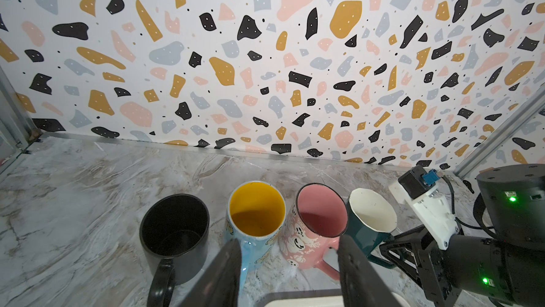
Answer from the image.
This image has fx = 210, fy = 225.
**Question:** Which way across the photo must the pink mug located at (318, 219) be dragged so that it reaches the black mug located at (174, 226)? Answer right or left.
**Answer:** left

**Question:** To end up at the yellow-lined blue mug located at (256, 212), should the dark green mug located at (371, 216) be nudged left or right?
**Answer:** left

